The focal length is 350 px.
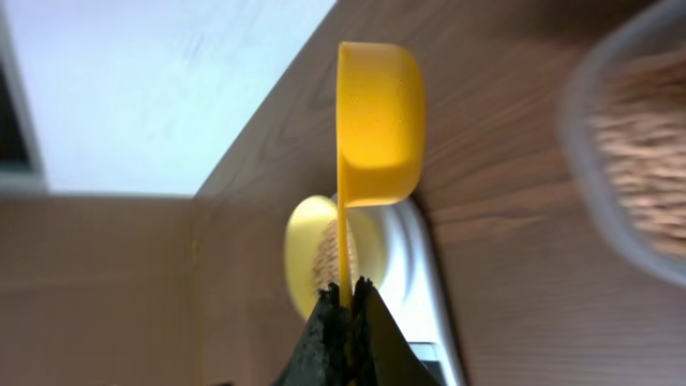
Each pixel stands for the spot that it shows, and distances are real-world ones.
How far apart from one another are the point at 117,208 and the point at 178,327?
1.193 ft

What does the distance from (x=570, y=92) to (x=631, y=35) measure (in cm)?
8.7

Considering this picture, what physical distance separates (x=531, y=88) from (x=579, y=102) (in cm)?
9.9

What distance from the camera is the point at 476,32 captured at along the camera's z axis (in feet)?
0.959

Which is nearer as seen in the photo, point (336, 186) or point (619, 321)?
point (619, 321)

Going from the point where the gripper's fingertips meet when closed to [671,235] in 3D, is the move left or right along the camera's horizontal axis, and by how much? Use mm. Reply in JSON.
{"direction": "right", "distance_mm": 137}

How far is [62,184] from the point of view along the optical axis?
2.803 feet

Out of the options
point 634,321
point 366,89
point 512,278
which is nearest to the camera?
point 366,89

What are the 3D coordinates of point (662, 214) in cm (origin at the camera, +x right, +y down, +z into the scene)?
(13.9, 1.0, 14.8)

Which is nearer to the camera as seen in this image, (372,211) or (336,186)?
(372,211)

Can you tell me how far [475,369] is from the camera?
280 mm

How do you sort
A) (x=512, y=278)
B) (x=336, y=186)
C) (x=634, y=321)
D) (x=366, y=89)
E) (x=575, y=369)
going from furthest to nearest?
1. (x=336, y=186)
2. (x=512, y=278)
3. (x=575, y=369)
4. (x=634, y=321)
5. (x=366, y=89)

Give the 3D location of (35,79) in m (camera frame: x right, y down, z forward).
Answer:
(-0.454, -0.167, 0.515)

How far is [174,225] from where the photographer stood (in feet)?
3.322

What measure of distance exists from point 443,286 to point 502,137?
0.448ft

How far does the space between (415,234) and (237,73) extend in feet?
1.366

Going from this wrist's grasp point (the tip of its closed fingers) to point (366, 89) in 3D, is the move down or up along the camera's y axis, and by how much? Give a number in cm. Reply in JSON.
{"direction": "up", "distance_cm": 6.7}

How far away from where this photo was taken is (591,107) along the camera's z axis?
164mm

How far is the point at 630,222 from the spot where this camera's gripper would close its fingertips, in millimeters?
139

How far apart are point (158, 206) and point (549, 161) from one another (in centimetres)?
101.8

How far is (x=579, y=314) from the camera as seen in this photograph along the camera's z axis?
0.730ft

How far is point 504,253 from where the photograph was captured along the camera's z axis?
26.5 cm

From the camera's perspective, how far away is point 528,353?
247mm

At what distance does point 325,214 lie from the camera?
35.6cm

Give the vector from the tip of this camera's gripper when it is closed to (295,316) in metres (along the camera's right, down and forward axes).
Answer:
(-0.067, 0.155, 0.430)

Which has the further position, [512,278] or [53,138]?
[53,138]

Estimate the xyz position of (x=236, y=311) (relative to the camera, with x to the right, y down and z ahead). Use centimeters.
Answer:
(-21.7, 25.3, 73.0)
